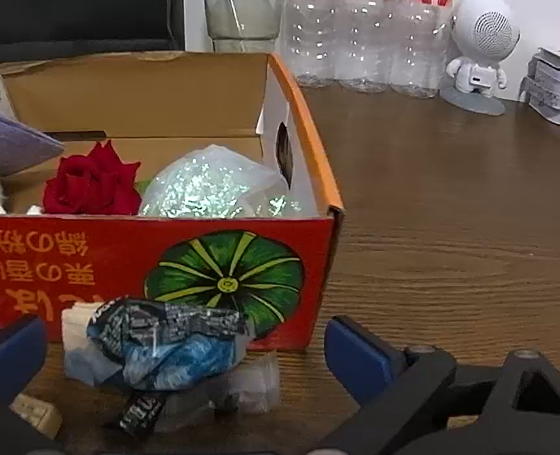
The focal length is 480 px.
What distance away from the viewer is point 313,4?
0.466m

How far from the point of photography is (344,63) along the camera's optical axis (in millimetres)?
517

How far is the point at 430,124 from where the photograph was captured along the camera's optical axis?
0.456 metres

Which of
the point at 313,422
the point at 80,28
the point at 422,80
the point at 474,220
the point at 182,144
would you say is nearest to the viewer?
the point at 313,422

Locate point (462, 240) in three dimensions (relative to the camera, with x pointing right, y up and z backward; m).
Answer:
(0.116, -0.009, -0.290)

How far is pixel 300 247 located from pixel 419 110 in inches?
14.78

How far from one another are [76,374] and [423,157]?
321mm

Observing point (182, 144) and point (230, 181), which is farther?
point (182, 144)

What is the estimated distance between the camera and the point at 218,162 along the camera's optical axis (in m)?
0.216

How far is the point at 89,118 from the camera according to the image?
0.357 m

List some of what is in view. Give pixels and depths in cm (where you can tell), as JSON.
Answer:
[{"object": "robot figurine", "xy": [479, 51], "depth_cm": 48.3}, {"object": "glass", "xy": [243, 19]}, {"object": "glittery bag", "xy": [213, 184], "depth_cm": 20.8}]

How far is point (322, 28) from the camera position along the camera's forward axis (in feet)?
1.587

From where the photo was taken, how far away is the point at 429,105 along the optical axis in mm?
503

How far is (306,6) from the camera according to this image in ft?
1.533

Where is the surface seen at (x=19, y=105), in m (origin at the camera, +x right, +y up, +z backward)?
(-0.208, 0.100, -0.341)

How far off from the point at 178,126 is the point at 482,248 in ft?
0.798

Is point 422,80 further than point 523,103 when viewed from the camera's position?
No

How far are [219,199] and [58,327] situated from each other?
8.8 centimetres
